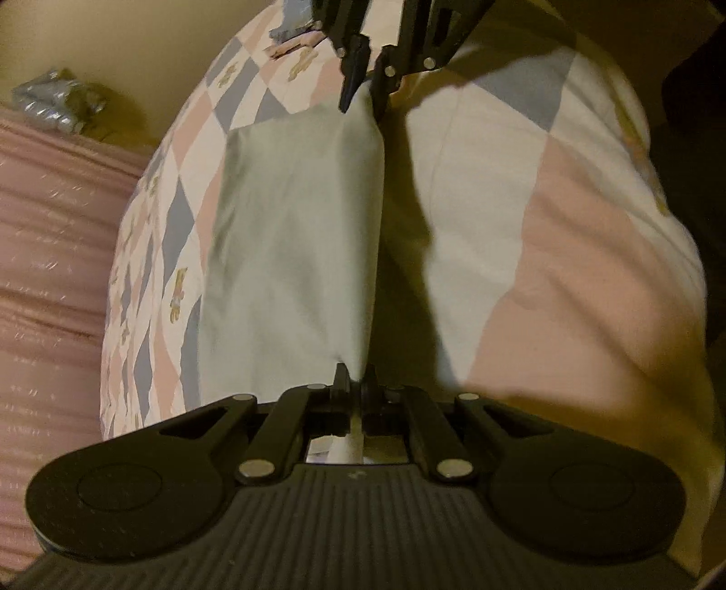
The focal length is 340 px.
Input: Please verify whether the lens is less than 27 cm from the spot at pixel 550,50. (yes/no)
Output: yes
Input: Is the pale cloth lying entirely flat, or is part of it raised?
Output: Part of the cloth is raised into a fold.
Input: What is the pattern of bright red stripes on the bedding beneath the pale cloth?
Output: It has diamonds, not red stripes.
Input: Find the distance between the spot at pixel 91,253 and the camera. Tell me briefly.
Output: It's about 142.3 cm away.
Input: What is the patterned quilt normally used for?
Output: Covering a bed for warmth.
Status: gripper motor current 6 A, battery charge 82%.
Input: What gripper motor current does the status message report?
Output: 6 A
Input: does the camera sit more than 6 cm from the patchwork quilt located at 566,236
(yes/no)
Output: yes
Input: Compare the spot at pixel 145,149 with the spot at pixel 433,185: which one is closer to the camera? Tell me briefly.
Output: The spot at pixel 433,185 is closer.
